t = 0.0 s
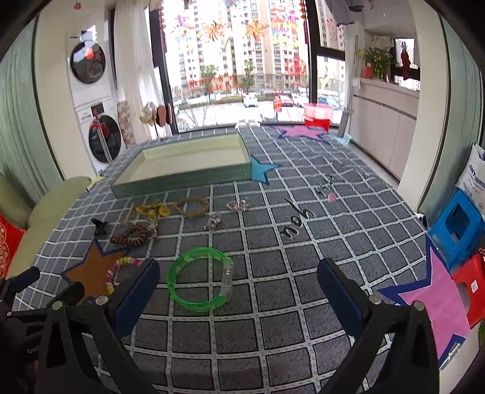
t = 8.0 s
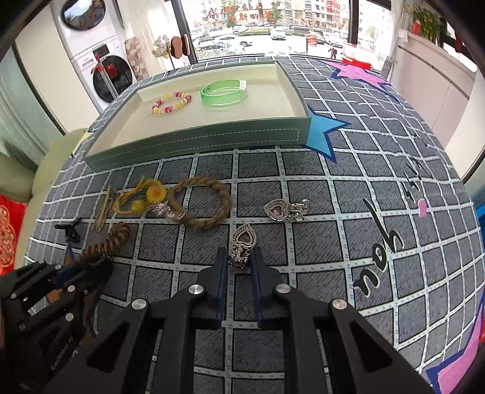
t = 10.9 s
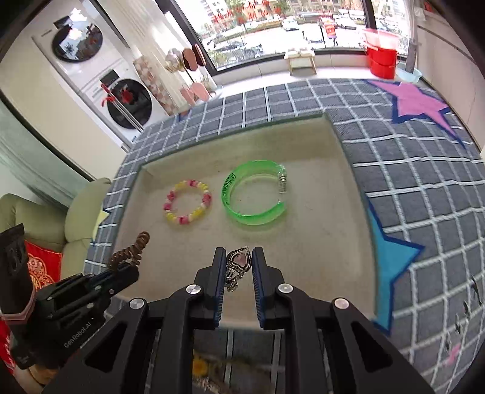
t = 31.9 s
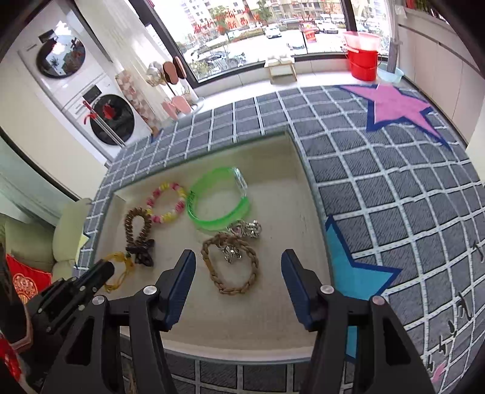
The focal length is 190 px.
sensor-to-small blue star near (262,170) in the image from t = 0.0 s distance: 15 inches
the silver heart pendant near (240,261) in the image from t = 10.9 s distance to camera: 5 inches
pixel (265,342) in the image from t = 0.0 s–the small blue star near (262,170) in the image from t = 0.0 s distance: 12 inches
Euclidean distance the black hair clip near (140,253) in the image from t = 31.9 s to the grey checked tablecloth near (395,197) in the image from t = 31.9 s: 11 inches
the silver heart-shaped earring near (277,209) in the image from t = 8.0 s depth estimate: 6 inches
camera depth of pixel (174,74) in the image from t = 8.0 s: 15 inches
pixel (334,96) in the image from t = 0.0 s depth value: 70 inches
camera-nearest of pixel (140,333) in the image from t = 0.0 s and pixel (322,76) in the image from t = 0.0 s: pixel (140,333) in the image from t = 0.0 s
